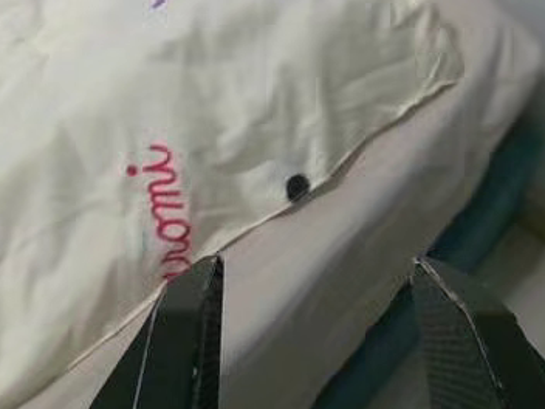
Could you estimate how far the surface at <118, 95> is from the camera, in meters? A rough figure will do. Close to 0.43 meters.
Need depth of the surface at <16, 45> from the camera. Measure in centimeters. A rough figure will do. About 50 centimeters from the camera.
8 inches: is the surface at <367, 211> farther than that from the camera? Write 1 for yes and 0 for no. 1
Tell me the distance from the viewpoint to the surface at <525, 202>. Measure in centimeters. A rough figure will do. Approximately 81 centimeters.
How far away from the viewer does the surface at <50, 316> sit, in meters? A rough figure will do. Maybe 0.41 meters.
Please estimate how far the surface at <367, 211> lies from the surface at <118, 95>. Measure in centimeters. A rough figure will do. approx 20 centimeters
